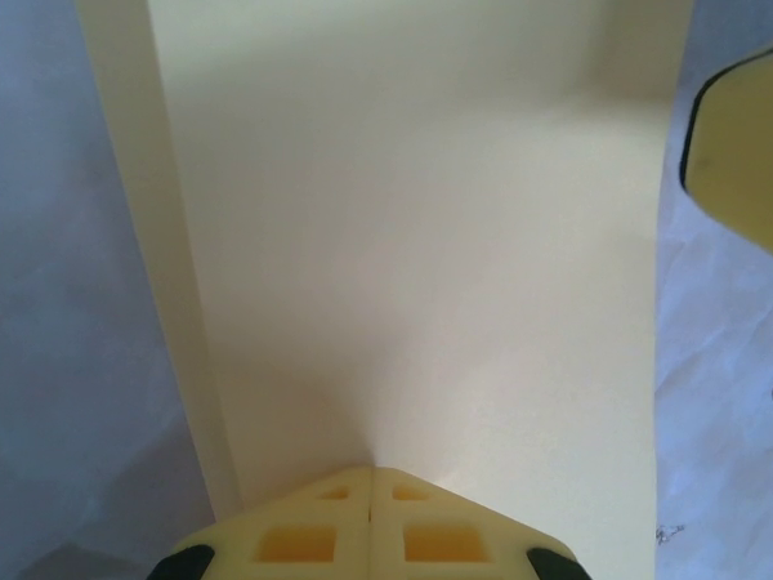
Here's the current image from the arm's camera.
The lateral and vertical move bringing the gripper in line with the paper at (414, 253) is 0.01 m to the right and 0.04 m up.
